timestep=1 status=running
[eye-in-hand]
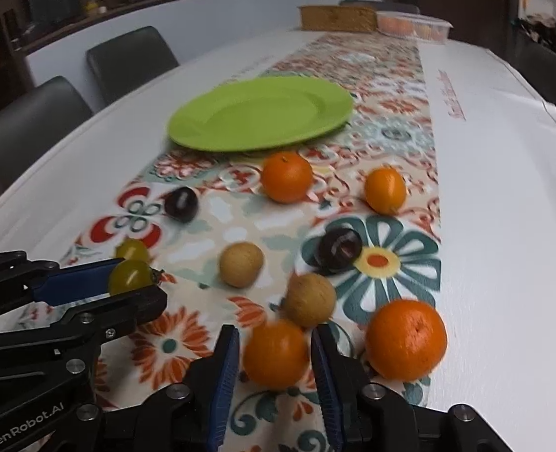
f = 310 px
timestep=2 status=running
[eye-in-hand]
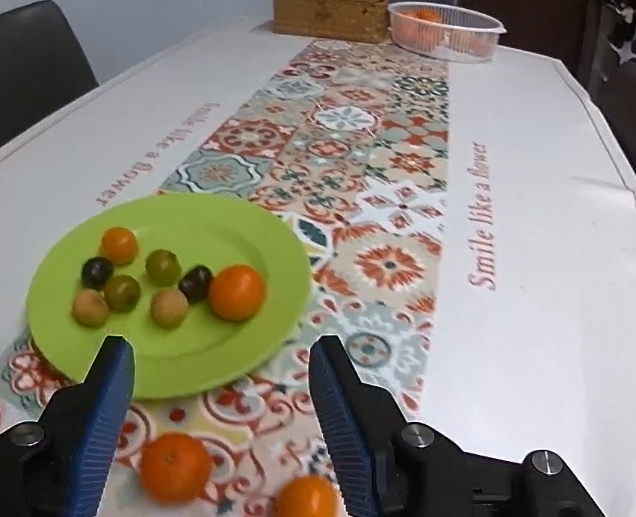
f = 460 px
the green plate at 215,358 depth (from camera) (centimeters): 28.7
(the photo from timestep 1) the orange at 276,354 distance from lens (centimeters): 11.7
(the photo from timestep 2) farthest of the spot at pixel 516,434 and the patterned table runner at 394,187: patterned table runner at 394,187
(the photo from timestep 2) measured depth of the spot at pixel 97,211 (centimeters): 42.4
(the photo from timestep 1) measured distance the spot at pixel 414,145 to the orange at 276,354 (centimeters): 25.9
